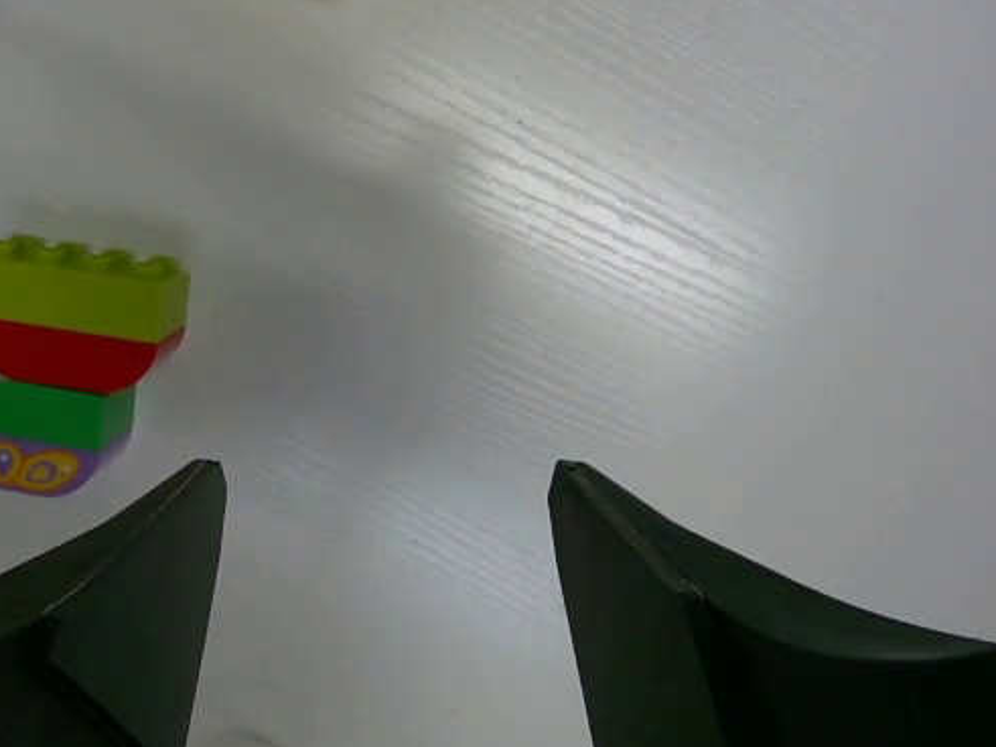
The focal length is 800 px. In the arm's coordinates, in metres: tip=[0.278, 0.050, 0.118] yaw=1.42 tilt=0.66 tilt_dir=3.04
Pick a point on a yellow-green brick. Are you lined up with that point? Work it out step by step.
Yellow-green brick: pixel (27, 281)
Spot straight below the gripper: (405, 346)
Error right in the image ≈ -0.118 m
Error up in the image ≈ 0.027 m
Image right, in the arm's axes = (cos(yaw), sin(yaw)) = (cos(1.42), sin(1.42)) = (0.150, 0.989)
Image up, in the arm's axes = (-sin(yaw), cos(yaw)) = (-0.989, 0.150)
Move = error right × image right + error up × image up = -0.118 × (0.150, 0.989) + 0.027 × (-0.989, 0.150) = (-0.044, -0.113) m
Goal = tip + move = (0.278, 0.050) + (-0.044, -0.113) = (0.234, -0.063) m
Length of the move = √((-0.044)² + (-0.113)²) = 0.121 m
Lined up (within 0.02 m)? 0.121 ≥ 0.02, so no
